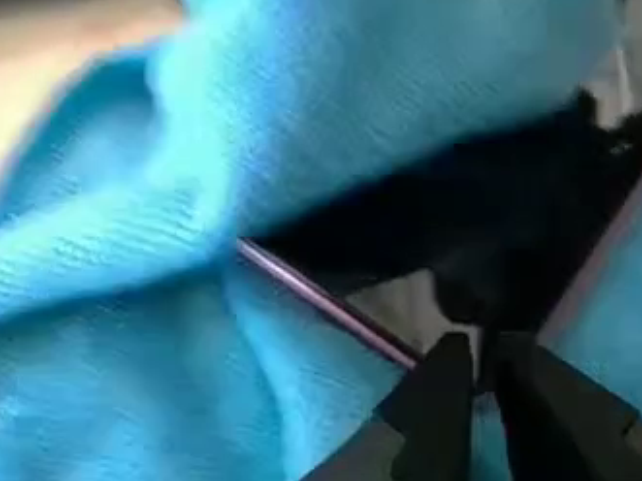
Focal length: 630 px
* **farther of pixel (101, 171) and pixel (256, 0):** pixel (101, 171)
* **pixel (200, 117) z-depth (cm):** 12
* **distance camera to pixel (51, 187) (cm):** 16
